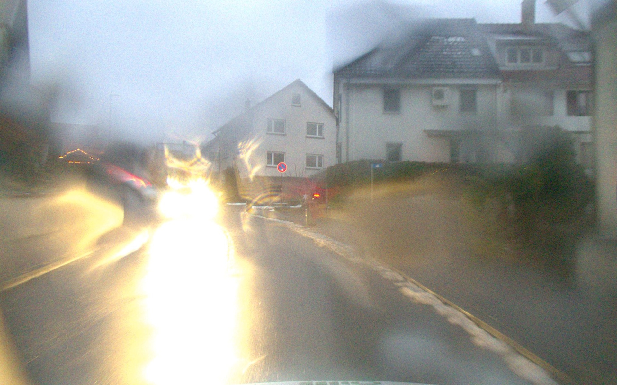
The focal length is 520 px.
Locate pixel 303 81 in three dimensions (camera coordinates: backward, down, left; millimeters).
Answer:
(-50136, -9997, 1004)

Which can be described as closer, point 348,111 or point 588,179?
point 588,179

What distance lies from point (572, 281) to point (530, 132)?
602 inches

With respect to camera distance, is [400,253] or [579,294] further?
[400,253]

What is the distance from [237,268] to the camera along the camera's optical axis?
32.5 ft

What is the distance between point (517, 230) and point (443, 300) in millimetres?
4739

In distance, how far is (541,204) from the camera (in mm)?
13100

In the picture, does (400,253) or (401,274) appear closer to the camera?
(401,274)

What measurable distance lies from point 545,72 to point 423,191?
35.5 feet

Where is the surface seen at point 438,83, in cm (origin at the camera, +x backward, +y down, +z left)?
(-2614, -511, -631)

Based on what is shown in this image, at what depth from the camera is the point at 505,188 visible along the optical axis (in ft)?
40.0

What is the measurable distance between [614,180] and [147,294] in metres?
10.2

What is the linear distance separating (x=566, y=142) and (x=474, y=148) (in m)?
3.73

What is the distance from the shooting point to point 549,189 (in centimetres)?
1308

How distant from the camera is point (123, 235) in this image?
55.0 feet

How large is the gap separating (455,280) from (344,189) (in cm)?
1517

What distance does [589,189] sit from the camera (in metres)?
13.4

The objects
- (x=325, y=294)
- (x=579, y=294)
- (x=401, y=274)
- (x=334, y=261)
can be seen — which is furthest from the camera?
(x=334, y=261)

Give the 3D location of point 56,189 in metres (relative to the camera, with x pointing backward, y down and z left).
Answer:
(-17.22, 0.00, 8.53)

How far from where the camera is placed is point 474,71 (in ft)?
85.5

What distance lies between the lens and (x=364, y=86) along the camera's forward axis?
26508 mm

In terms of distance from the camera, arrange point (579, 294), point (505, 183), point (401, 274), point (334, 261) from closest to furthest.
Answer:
point (579, 294), point (401, 274), point (334, 261), point (505, 183)

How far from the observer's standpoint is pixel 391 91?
26.4 m
